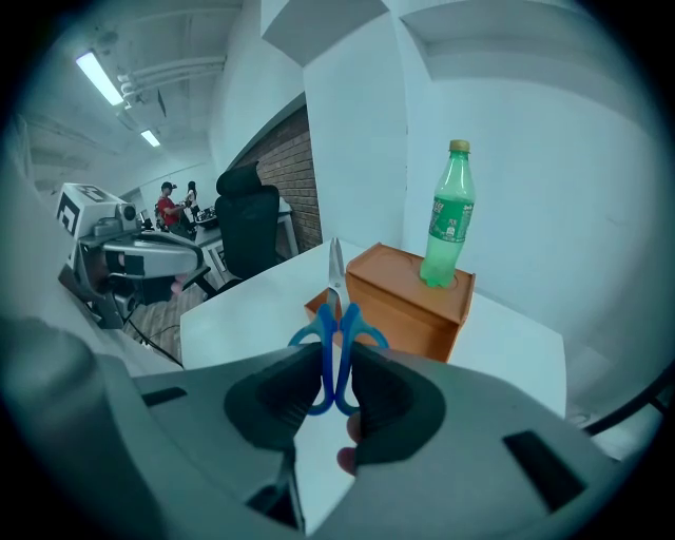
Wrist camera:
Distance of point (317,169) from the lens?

56.6 cm

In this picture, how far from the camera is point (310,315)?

27.8 cm

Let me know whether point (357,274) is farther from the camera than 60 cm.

no

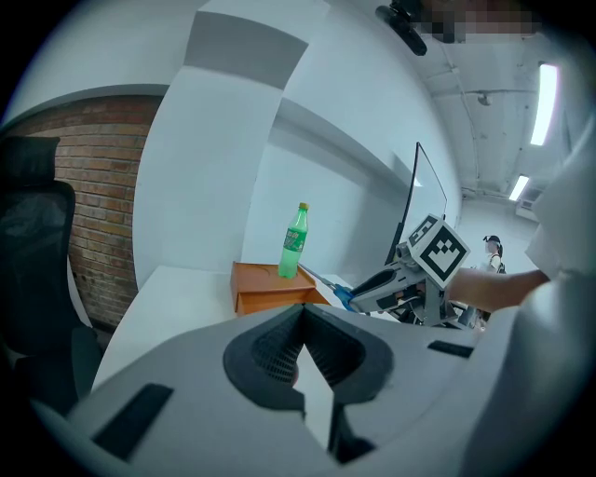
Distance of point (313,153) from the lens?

67.5 cm

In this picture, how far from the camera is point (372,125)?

61.9 cm

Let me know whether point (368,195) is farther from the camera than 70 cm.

yes

